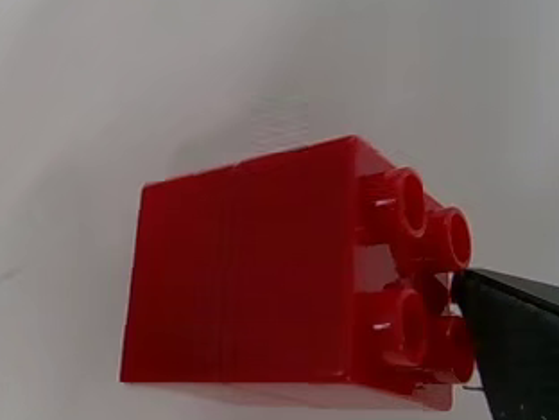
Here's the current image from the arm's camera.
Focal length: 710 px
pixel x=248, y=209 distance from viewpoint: 10 centimetres
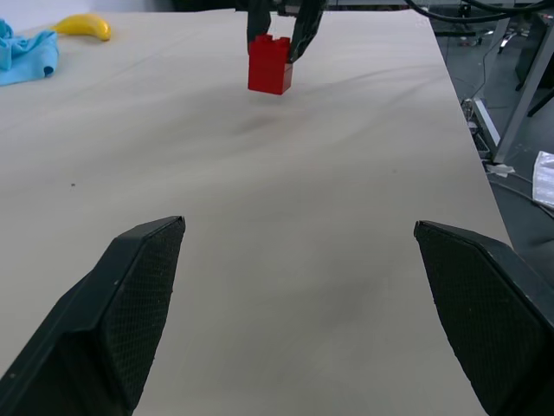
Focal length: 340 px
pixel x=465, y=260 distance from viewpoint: 8 centimetres
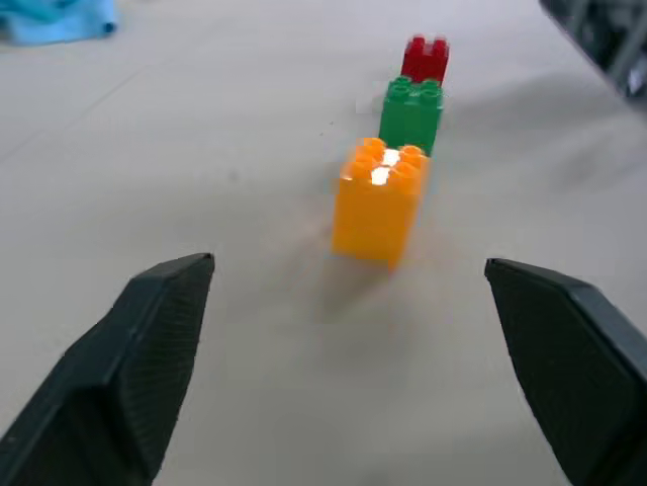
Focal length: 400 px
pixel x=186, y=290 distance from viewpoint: 8 centimetres
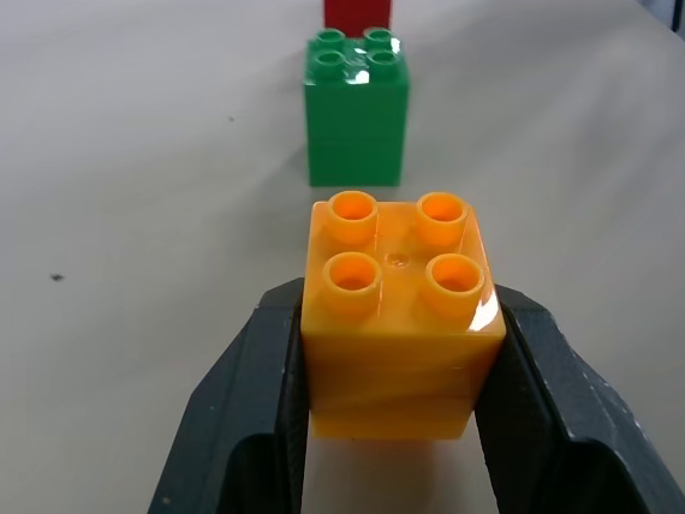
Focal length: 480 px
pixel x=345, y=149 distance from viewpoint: 16 centimetres
